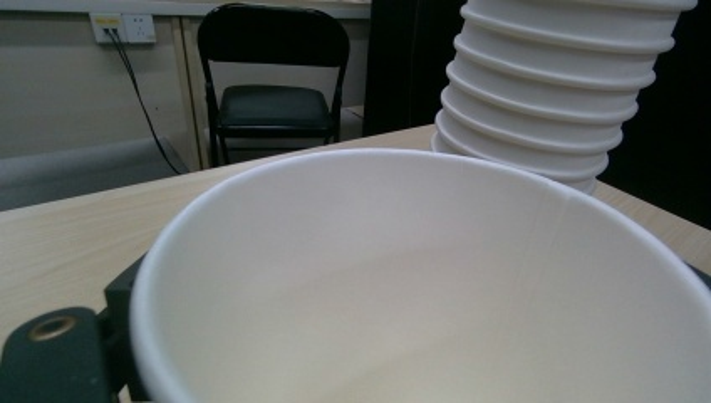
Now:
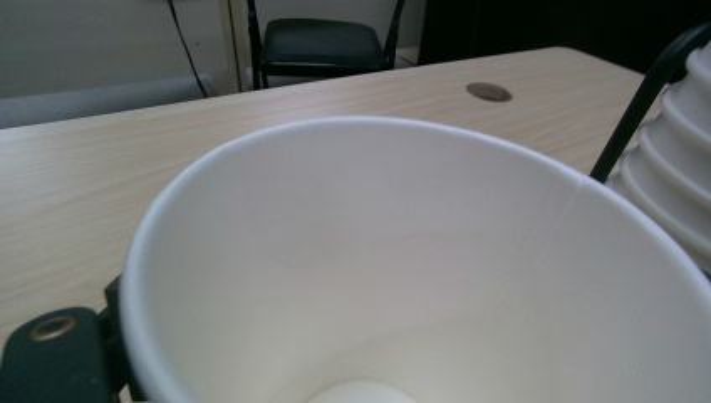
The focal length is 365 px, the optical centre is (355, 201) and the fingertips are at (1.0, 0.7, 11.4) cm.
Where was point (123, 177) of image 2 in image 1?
[101, 245]
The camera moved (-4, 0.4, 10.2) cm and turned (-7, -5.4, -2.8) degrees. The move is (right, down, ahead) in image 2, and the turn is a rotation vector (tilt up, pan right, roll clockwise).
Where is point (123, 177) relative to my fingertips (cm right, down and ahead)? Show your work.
Match in image 1: (101, 245)
Lens distortion: small
With the camera's turn undone = (101, 245) rotated by (7, 5.4, 2.8) degrees = (150, 188)
Shift in x = 150 - 123 = 27 px
Pixels from centre = 150 - 355 = -205 px
Depth = (focal length × move right - pixels from centre × move ahead) / shift = (365 × (-4) - (-205) × 10.2) / 27 = (-1460 - (-2091)) / 27 = 631 / 27 = 23.4 cm
Right of the camera ≈ -15.1 cm
Down from the camera ≈ -1.6 cm
Offset = (right, down, depth) - fingertips = (-15.1, -1.6, 23.4) - (1.0, 0.7, 11.4) = (-16.1, -2.3, 12.0) cm
Would closing now pinch that exact spot? no
